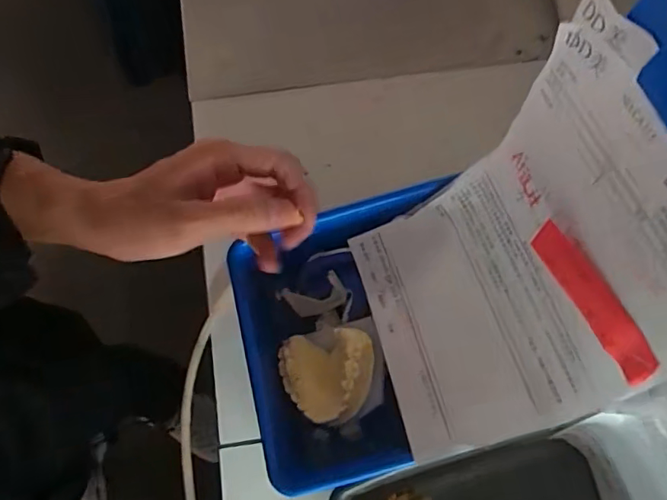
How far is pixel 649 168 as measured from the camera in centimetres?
20.6

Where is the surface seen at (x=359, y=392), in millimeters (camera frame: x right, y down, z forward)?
(15, 85, 310)

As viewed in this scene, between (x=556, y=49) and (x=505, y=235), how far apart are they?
0.345 feet

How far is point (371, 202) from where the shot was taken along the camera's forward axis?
1.089 feet

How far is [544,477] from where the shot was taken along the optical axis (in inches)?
13.03

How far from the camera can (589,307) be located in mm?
239

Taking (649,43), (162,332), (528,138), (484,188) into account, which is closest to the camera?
(649,43)

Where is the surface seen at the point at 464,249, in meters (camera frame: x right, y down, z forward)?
(0.080, 0.000, 0.317)

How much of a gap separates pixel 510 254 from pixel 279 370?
15.9 cm

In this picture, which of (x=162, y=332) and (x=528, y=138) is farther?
(x=162, y=332)

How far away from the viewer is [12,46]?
1651mm

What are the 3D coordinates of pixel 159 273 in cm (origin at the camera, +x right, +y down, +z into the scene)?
(-20.2, 2.7, 60.2)

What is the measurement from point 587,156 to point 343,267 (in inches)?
6.56

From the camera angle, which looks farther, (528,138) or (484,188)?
(484,188)

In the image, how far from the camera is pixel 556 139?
25.7 cm

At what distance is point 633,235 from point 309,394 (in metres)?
0.20

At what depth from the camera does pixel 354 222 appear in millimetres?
339

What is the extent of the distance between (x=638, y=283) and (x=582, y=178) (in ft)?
0.17

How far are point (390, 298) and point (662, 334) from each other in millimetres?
154

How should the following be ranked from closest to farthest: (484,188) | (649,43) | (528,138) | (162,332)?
(649,43) → (528,138) → (484,188) → (162,332)

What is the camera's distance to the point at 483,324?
0.30 metres

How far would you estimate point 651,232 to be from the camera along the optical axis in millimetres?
208

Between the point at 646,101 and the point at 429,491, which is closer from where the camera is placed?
the point at 646,101
